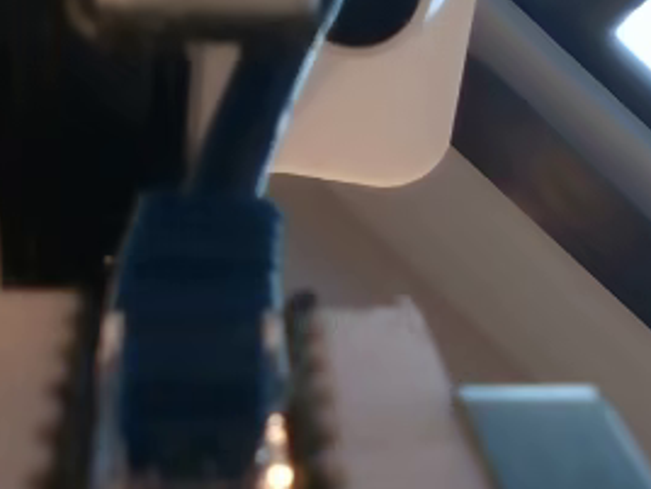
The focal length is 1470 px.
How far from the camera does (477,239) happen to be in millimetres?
2184

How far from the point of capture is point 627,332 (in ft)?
7.303

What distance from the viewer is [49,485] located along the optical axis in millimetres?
94

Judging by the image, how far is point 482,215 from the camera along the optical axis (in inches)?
85.87

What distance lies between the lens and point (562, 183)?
7.239 feet

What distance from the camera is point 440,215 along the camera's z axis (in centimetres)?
217.4

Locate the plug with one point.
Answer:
(195, 322)

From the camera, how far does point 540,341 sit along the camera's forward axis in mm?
2215
